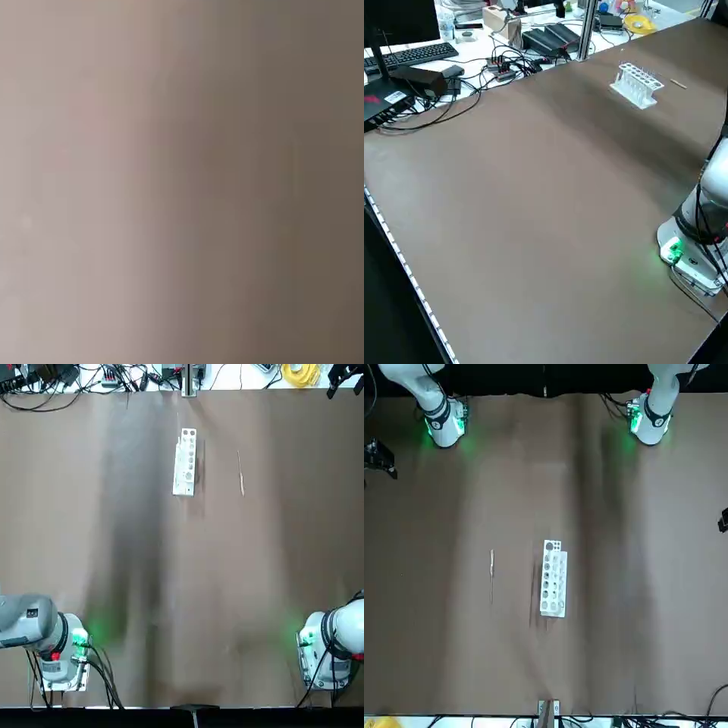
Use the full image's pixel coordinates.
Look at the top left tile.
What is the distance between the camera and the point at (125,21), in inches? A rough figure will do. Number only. 22
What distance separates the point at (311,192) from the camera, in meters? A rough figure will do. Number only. 0.61
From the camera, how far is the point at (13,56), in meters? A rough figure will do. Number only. 0.56
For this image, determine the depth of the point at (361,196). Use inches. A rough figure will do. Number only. 24
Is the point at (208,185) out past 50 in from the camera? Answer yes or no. no
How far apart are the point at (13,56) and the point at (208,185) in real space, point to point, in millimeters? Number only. 210
